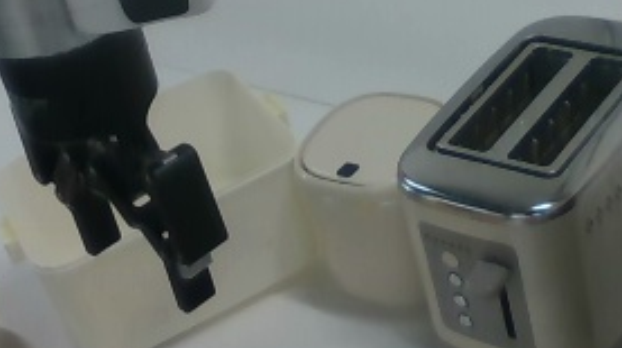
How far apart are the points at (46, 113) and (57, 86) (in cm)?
1.8
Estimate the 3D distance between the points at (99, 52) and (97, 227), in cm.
16.3
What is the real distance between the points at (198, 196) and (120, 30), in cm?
9.2
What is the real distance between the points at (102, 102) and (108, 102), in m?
0.004
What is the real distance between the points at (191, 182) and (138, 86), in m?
0.056
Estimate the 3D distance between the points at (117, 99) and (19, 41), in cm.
6.0
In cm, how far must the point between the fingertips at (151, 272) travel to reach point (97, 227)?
4.7
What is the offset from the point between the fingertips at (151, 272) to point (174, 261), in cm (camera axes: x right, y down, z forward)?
2.1, -1.4, -6.5
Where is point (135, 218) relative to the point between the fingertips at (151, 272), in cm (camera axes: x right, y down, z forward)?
0.2, -3.7, -6.9
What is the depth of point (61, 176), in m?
0.749
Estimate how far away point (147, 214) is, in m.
0.708
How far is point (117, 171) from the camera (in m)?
0.703
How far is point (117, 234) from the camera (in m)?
0.806
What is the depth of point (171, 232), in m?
0.688
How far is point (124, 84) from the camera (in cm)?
68.0
